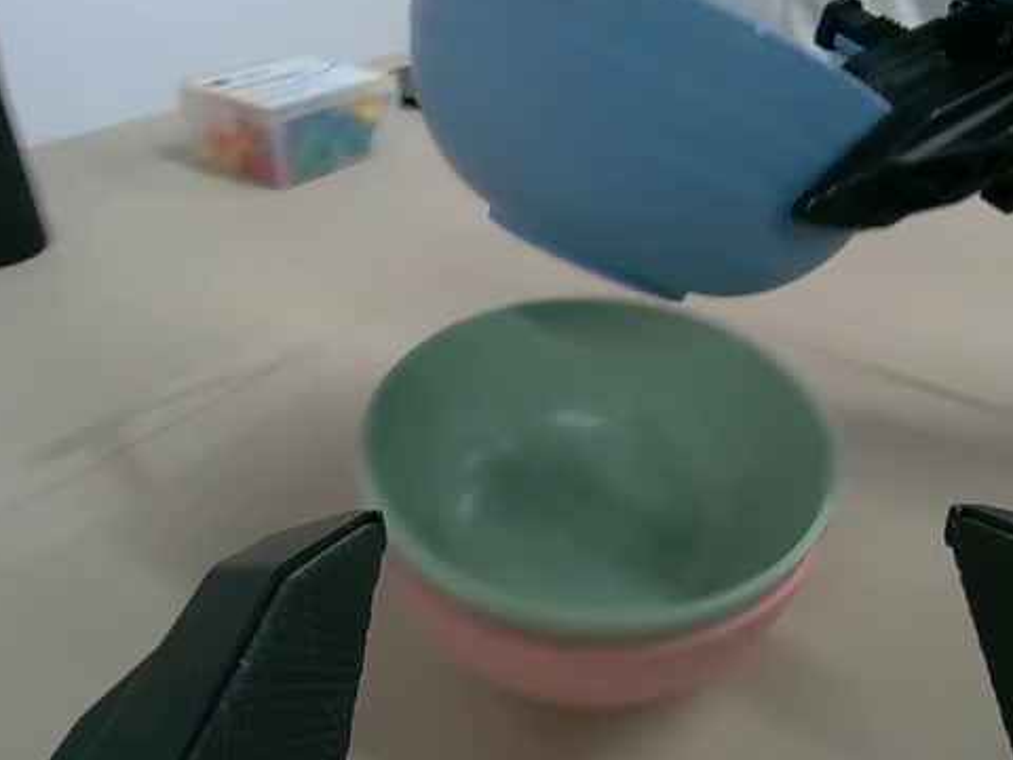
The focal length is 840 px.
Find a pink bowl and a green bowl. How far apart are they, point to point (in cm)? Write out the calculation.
Pink bowl: pixel (594, 676), depth: about 21.2 cm
Green bowl: pixel (602, 471), depth: about 30.1 cm
Offset across the image: about 5.1 cm
Depth offset = 30.1 - 21.2 = 8.9 cm
Total distance = sqrt(offset across the image^2 + depth offset^2) = sqrt(5.1^2 + 8.9^2) = 10.3 cm
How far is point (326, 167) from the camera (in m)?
0.599
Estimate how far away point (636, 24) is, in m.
0.168
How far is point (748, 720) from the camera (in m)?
0.238
